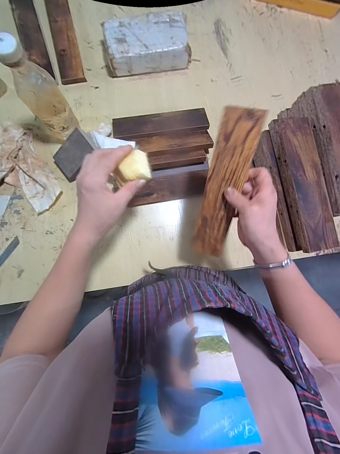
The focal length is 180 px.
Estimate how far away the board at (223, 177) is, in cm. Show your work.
Endpoints: (247, 107), (203, 253)
Real size ≈ 26.0 cm
Size in pixels = √((247 - 203)² + (253 - 107)²) = 152 px
Depth = focal length · real size / size in pixels = 180 · 26.0 / 152 = 30.8 cm
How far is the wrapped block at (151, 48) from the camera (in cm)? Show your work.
Endpoints: (104, 50), (188, 40)
Real size ≈ 21.8 cm
Size in pixels = √((188 - 104)² + (50 - 40)²) = 85 px
Depth = focal length · real size / size in pixels = 180 · 21.8 / 85 = 46.2 cm
